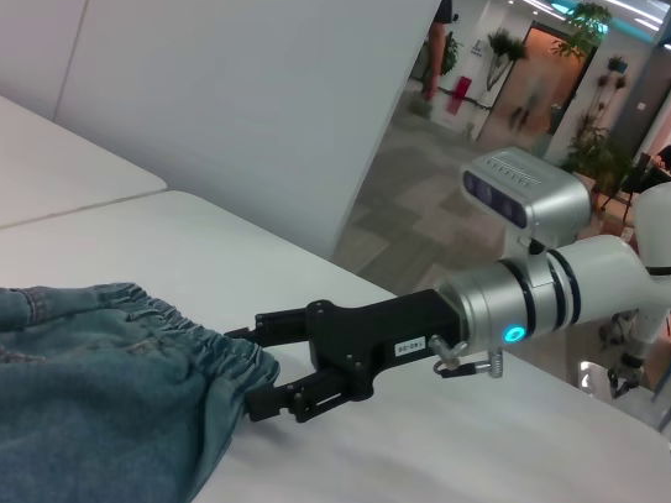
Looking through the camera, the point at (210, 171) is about 0.890 m away.
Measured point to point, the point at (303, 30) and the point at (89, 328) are 0.464 m apart.
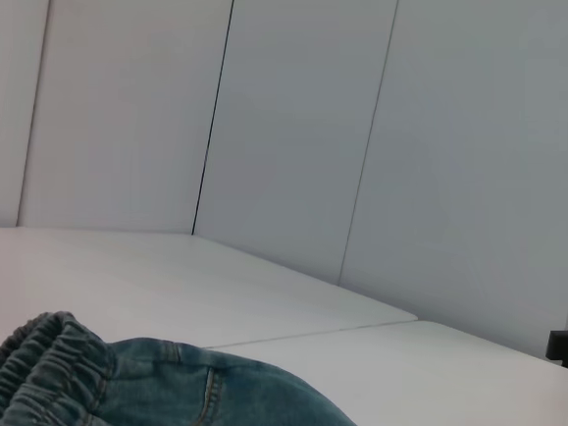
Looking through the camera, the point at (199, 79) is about 1.264 m away.
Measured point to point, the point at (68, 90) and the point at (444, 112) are 0.649 m apart.
